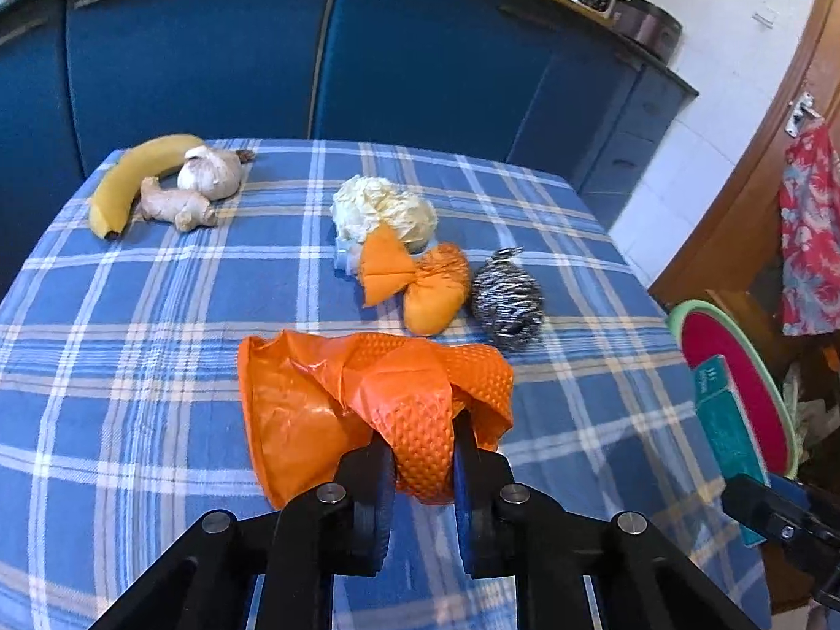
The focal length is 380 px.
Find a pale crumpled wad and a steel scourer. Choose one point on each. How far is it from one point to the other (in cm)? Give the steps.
Pale crumpled wad: pixel (384, 208), depth ≈ 23.1 cm
Steel scourer: pixel (507, 295), depth ≈ 21.2 cm
Difference in the image plane ≈ 9.2 cm
Depth difference = 23.1 - 21.2 = 1.9 cm
Distance = √(difference in the image plane² + depth difference²) = √(9.2² + 1.9²) = 9.4 cm
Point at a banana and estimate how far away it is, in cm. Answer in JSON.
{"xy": [128, 178], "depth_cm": 21.5}
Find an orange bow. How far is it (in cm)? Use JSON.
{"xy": [413, 280], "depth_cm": 21.8}
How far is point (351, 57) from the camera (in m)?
0.464
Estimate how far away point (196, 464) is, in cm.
14.0
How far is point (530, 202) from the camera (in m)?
0.368
